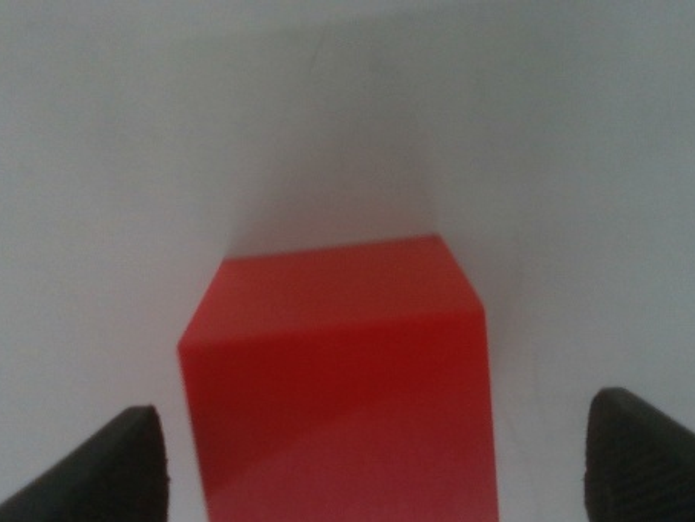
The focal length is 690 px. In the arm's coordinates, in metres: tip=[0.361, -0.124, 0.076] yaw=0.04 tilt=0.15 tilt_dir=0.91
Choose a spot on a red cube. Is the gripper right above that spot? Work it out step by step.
Red cube: at (336, 389)
Spot straight below the gripper: (382, 456)
Error right in the image: about -0.007 m
Error up in the image: about 0.014 m
Image right, in the arm's axes = (cos(yaw), sin(yaw)) = (cos(0.04), sin(0.04)) = (0.999, 0.040)
Image up, in the arm's axes = (-sin(yaw), cos(yaw)) = (-0.040, 0.999)
Move = error right * image right + error up * image up = -0.007 * (0.999, 0.040) + 0.014 * (-0.040, 0.999) = (-0.008, 0.014) m
Target = tip + move = (0.361, -0.124) + (-0.008, 0.014) = (0.353, -0.110) m
Distance to move = sqrt((-0.008)^2 + 0.014^2) = 0.016 m
Lined up (within 0.02 m)? 0.016 < 0.02, so yes
